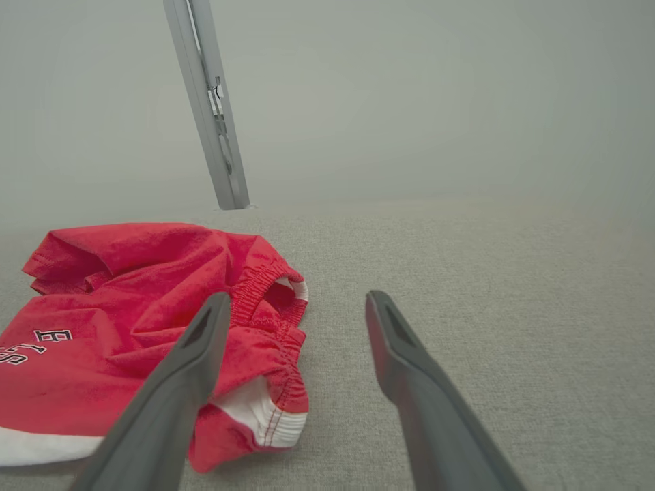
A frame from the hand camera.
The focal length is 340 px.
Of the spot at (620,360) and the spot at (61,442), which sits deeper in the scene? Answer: The spot at (620,360)
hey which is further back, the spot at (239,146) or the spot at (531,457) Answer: The spot at (239,146)
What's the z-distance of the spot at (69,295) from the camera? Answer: 24.4 centimetres
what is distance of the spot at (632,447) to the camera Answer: 17.9 centimetres
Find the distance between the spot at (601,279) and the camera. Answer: 29.8 centimetres
